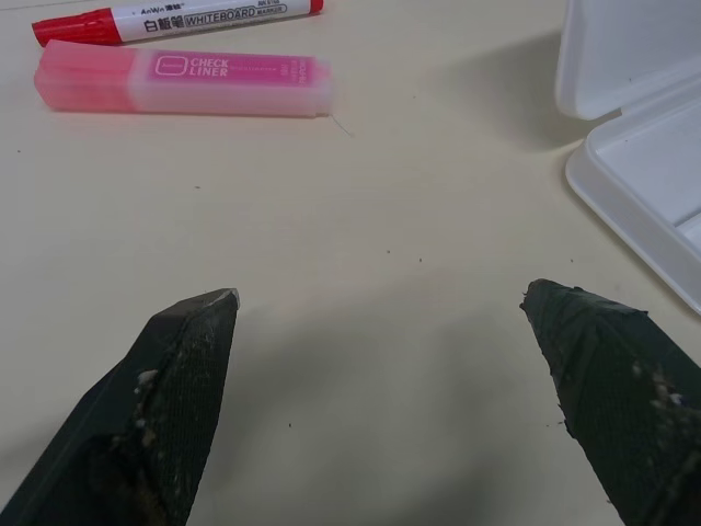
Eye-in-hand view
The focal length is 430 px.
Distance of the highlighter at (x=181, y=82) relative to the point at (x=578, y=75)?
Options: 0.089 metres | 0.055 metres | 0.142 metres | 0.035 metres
0.142 metres
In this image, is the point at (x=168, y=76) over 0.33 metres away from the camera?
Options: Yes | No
No
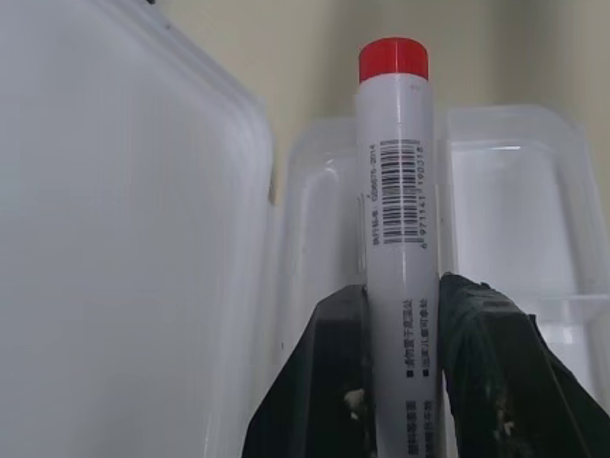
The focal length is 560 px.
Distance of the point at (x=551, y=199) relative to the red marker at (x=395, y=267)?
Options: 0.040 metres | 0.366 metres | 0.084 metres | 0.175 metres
0.084 metres
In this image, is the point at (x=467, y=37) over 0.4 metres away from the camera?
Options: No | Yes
No
